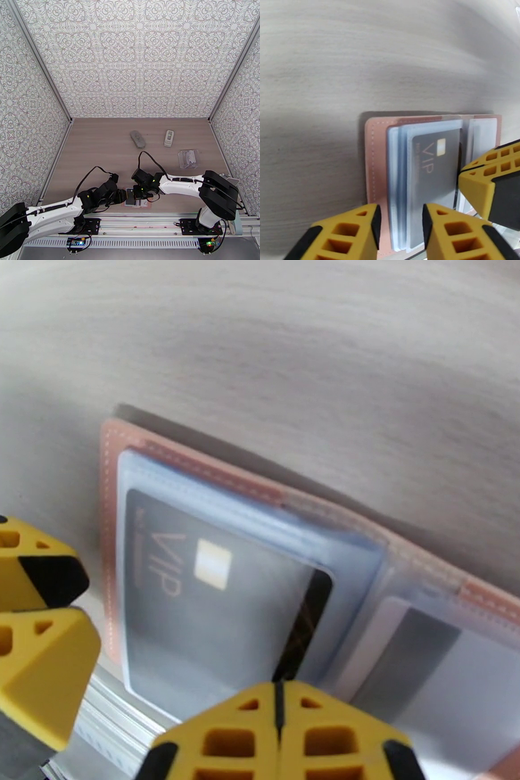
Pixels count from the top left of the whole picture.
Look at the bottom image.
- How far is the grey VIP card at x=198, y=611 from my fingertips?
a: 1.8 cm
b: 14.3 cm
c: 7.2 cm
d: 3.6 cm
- d
